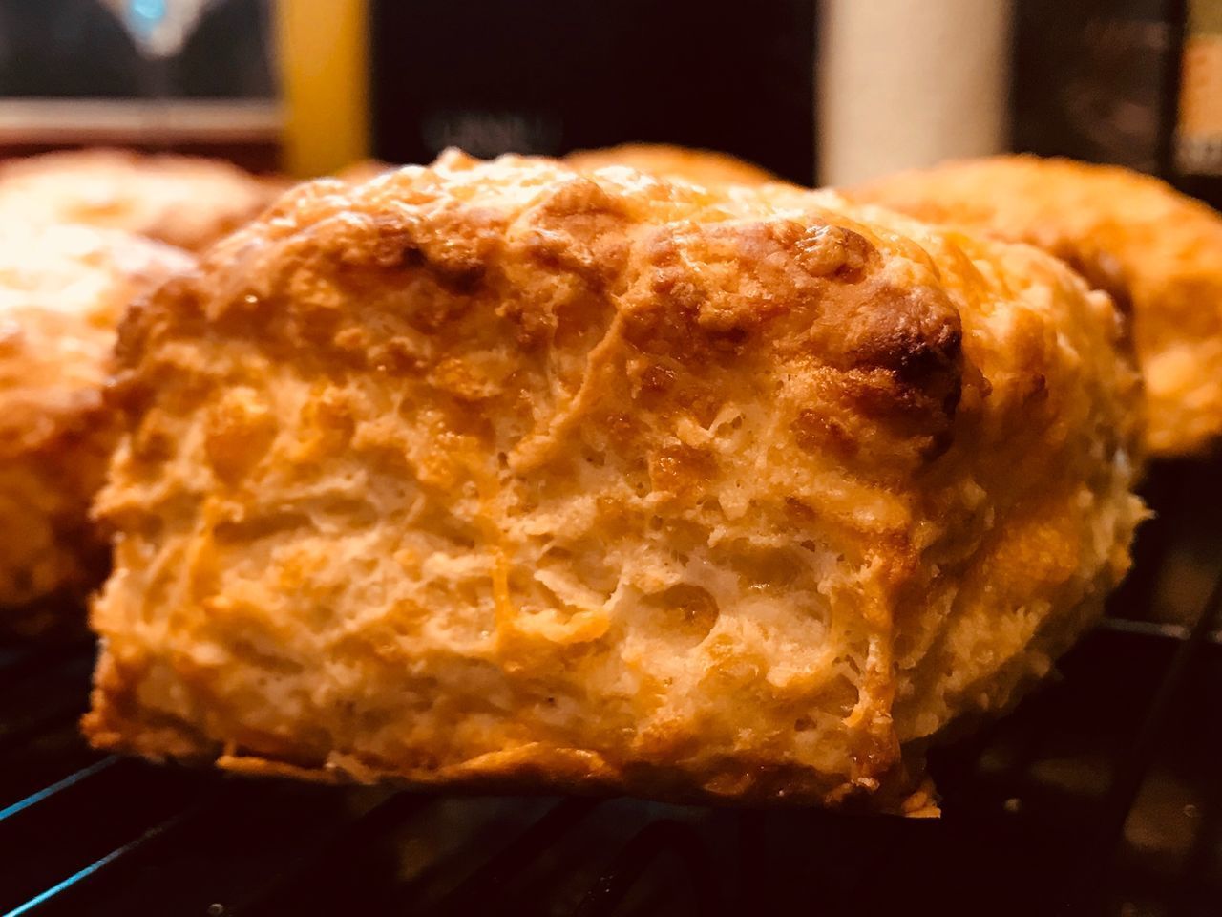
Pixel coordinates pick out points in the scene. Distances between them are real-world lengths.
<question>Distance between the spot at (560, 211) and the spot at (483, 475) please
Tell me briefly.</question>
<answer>Somewhere around 0.020 m.</answer>
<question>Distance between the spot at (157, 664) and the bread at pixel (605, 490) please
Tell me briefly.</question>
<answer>Somewhere around 0.039 m.</answer>
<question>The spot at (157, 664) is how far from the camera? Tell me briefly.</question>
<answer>About 0.153 m.</answer>
